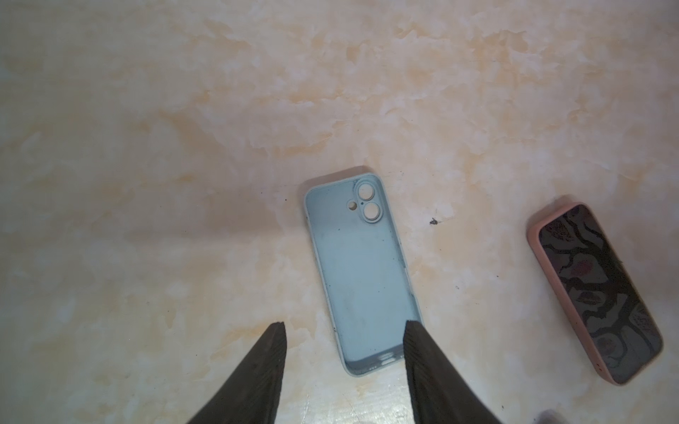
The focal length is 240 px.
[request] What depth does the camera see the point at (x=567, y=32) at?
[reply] About 11.7in.
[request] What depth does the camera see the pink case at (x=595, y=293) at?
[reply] About 8.9in.
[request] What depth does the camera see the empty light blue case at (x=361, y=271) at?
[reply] About 8.3in.
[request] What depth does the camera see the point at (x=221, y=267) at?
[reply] About 7.7in.
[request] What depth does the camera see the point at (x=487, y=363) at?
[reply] About 8.3in.
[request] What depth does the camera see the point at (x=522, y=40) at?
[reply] About 11.2in.
